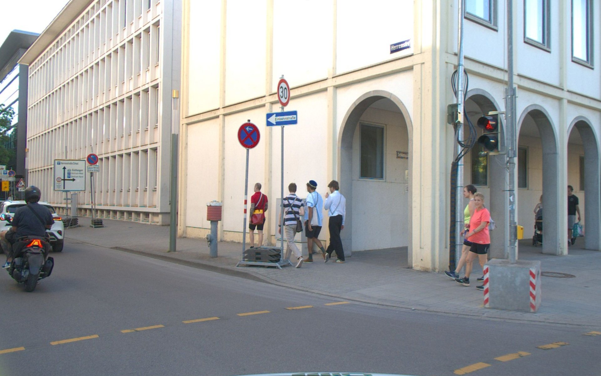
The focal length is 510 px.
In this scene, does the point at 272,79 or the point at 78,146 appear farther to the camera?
the point at 78,146

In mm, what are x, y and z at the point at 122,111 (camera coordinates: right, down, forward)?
(-11398, -4381, 31519)

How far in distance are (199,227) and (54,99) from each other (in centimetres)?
3371

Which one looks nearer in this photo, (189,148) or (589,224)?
(589,224)

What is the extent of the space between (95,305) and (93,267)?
5.02 meters

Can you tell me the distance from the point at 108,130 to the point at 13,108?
44.2 metres

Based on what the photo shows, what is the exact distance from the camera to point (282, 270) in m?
10.7

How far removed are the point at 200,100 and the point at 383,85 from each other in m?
9.12

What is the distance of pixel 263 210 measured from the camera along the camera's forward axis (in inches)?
532

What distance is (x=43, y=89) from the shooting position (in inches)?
1923

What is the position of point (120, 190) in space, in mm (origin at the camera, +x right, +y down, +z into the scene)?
(-11445, 356, 31360)

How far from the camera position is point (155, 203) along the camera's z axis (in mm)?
27195

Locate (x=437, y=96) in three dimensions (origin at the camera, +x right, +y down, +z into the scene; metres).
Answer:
(2.71, -1.72, 10.37)

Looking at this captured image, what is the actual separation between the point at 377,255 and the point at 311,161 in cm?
294

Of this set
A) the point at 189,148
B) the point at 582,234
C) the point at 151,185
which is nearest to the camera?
the point at 582,234

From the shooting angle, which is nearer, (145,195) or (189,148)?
(189,148)

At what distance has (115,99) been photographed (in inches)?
1256

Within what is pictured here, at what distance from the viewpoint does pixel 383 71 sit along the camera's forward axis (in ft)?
37.4

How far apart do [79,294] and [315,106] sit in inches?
298

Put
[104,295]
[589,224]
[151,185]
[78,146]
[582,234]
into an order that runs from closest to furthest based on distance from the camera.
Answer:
[104,295], [589,224], [582,234], [151,185], [78,146]

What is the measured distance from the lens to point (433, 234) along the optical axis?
10.3m

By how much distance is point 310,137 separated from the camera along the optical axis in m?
13.6

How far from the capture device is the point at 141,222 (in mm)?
28352
